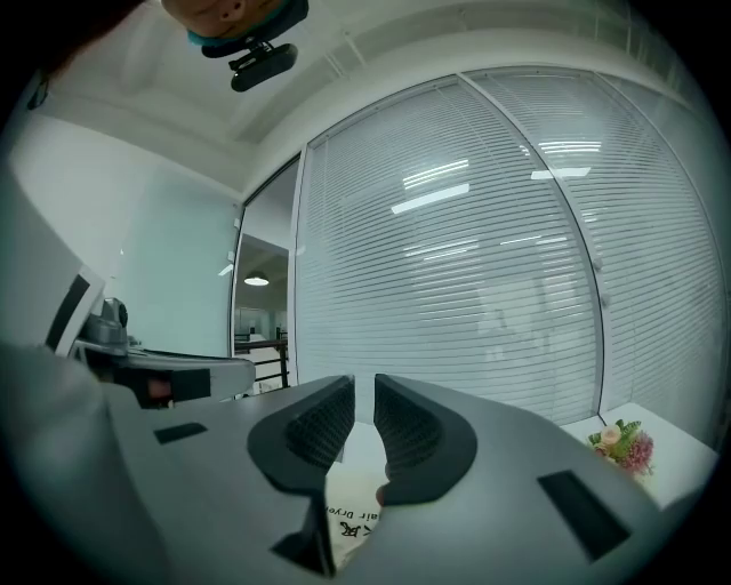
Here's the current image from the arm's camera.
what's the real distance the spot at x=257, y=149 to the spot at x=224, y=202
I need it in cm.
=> 87.4 cm
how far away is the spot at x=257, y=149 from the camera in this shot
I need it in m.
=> 1.473 m
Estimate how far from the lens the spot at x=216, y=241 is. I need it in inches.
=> 46.9 in
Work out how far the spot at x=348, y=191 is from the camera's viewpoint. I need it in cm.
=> 71.2 cm
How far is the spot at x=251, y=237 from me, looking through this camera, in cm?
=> 167.5 cm
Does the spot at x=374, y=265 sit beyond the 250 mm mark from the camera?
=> yes
